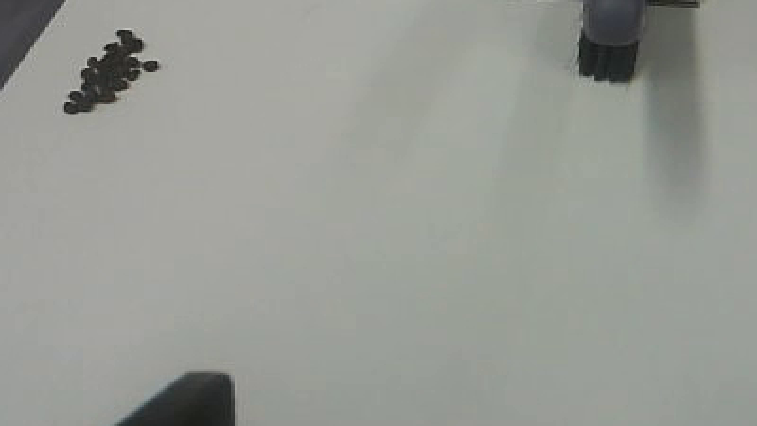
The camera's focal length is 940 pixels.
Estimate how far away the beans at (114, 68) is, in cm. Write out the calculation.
True span ≈ 6.4 cm
Opposite edges: (65, 106), (143, 46)
Apparent span = √((143 − 65)² + (106 − 46)²) = 98 px
Distance from the camera = focal length × true span ÷ apparent span = 940 × 6.4 ÷ 98 = 61.4 cm
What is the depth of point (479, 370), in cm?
43.2
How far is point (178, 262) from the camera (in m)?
0.481
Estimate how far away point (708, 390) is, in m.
0.423
